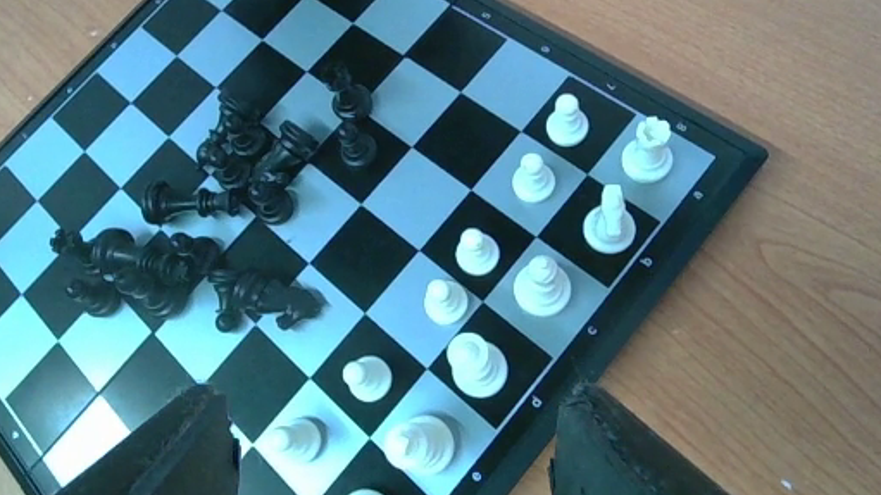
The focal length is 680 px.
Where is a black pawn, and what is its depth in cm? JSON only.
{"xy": [99, 299], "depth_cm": 27.6}
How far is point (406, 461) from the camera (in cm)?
22.0
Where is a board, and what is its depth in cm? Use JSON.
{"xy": [462, 71], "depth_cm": 28.8}
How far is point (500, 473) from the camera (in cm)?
22.6
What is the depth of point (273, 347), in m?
0.26
